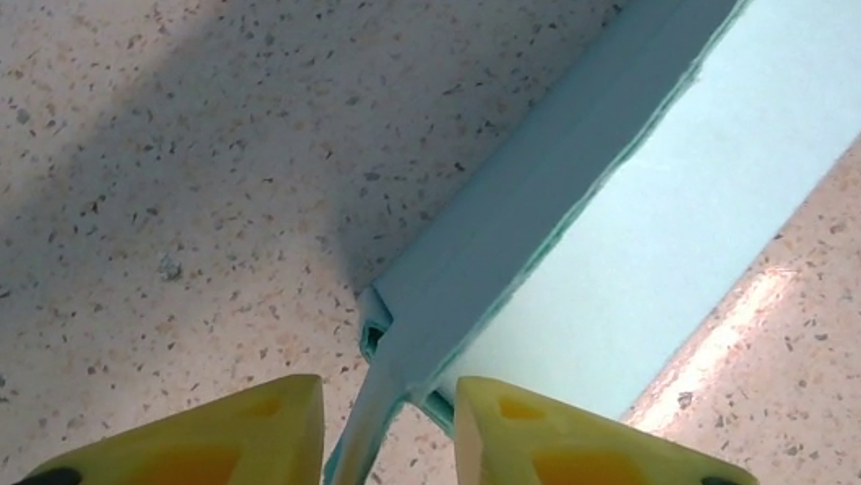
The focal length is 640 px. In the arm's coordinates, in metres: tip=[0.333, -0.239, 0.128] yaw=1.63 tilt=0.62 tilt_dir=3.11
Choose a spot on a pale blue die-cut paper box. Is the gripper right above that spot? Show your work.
Pale blue die-cut paper box: at (581, 256)
Where the gripper would land: (370, 332)
Gap right in the picture ≈ 0.033 m
Gap up in the picture ≈ 0.022 m
Picture right, in the arm's axes = (cos(yaw), sin(yaw)) = (cos(1.63), sin(1.63)) = (-0.059, 0.998)
Picture up, in the arm's axes = (-sin(yaw), cos(yaw)) = (-0.998, -0.059)
Move = gap right × picture right + gap up × picture up = 0.033 × (-0.059, 0.998) + 0.022 × (-0.998, -0.059) = (-0.024, 0.032) m
Target = tip + move = (0.333, -0.239) + (-0.024, 0.032) = (0.309, -0.207) m
Length of the move = √((-0.024)² + 0.032²) = 0.040 m
Lined up (within 0.02 m)? 0.040 ≥ 0.02, so no
